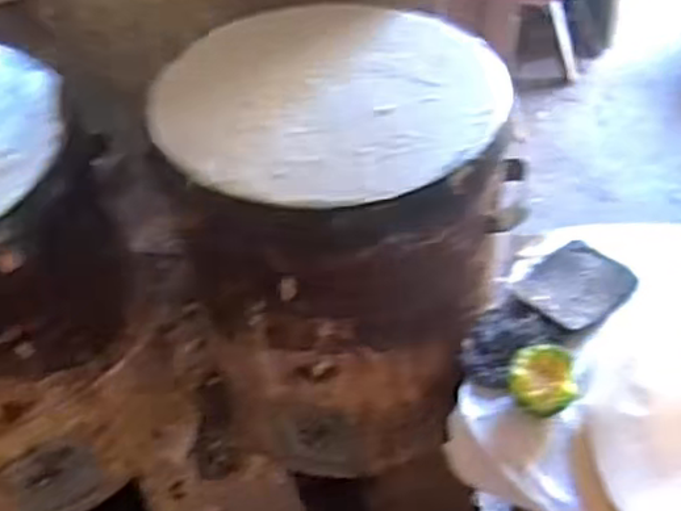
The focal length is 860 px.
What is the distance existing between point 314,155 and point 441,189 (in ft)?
0.426

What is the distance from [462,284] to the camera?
99.8cm

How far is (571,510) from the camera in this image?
87.5cm

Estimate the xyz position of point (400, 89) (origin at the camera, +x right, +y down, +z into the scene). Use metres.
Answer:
(0.066, -0.178, 0.934)

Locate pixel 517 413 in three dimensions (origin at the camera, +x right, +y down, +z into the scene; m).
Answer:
(0.200, 0.179, 0.945)

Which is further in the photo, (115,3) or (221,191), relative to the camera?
(115,3)

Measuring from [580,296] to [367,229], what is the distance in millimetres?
381

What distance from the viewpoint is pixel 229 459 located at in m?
1.180

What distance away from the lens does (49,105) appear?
988 mm

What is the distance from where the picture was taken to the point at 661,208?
214.5 centimetres

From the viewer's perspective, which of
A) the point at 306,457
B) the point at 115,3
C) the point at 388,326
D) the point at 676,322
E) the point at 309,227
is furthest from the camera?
the point at 115,3

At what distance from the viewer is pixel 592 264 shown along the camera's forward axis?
3.647 ft

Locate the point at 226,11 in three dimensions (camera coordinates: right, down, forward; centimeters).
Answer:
(-15.4, -34.0, 125.8)

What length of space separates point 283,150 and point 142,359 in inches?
18.07

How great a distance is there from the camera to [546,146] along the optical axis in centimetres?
232.2

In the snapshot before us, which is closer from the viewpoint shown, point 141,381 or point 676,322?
point 676,322

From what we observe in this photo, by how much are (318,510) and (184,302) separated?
416mm

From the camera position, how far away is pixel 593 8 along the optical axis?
8.214ft

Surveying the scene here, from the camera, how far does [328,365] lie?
100.3cm

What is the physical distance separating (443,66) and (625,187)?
1390 millimetres

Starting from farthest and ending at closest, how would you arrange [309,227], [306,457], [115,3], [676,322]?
[115,3] → [306,457] → [676,322] → [309,227]

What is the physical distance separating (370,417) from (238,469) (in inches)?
9.29

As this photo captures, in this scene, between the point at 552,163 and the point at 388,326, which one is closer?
the point at 388,326
